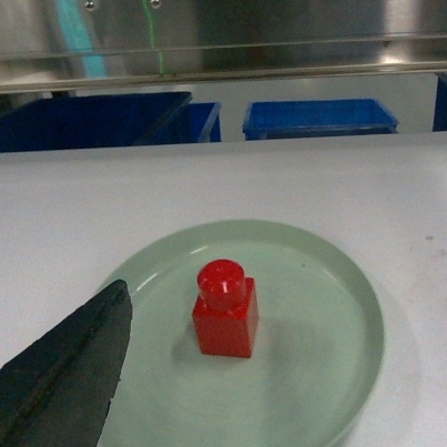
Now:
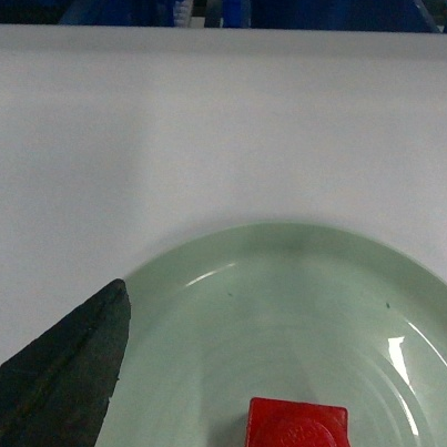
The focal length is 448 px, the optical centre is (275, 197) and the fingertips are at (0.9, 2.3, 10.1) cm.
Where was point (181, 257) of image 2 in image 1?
[178, 239]
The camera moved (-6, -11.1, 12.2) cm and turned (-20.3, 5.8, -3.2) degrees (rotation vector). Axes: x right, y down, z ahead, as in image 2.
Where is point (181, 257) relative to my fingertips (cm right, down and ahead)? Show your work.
In image 1: (178, 239)
Lens distortion: small
Without the rotation = (178, 239) rotated by (20.3, -5.8, 3.2) degrees = (127, 69)
Shift in y = 69 - 257 = -188 px
Pixels from centre = 69 - 197 = -128 px
Depth = (focal length * move down - pixels from centre * move ahead) / shift = (448 * (-11.1) - (-128) * 12.2) / (-188) = (-4972.8 - (-1561.6)) / (-188) = -3411.2 / (-188) = 18.1 cm
Right of the camera = (x - centre x) * depth / focal length = (181 - 275) * 18.1 / 448 = -3.8 cm
Down from the camera = (y - centre y) * depth / focal length = (257 - 197) * 18.1 / 448 = 2.4 cm
Offset = (right, down, depth) - fingertips = (-3.8, 2.4, 18.1) - (0.9, 2.3, 10.1) = (-4.7, 0.1, 8.0) cm
If I closed now, would that point be between the fingertips? no
